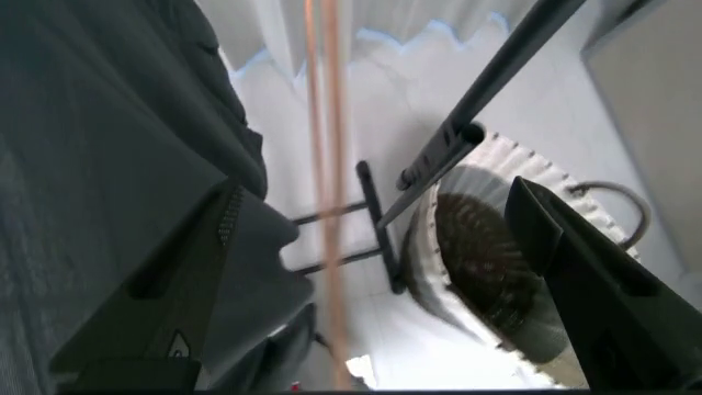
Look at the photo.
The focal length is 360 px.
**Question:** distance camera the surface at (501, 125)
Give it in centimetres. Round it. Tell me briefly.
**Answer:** The z-distance from the camera to the surface at (501, 125) is 119 centimetres.

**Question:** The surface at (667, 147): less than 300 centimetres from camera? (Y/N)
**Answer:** Y.

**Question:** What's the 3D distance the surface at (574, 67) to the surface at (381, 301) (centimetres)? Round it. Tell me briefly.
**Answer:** The distance of the surface at (574, 67) from the surface at (381, 301) is about 106 centimetres.

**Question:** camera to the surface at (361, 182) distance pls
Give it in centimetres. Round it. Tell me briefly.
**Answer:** In camera coordinates, the surface at (361, 182) has a depth of 111 centimetres.

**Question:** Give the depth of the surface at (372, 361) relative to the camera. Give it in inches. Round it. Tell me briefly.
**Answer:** The surface at (372, 361) is at a depth of 40 inches.

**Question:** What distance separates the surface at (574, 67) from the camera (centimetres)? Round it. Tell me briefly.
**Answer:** Looking through the camera, the surface at (574, 67) is about 124 centimetres away.

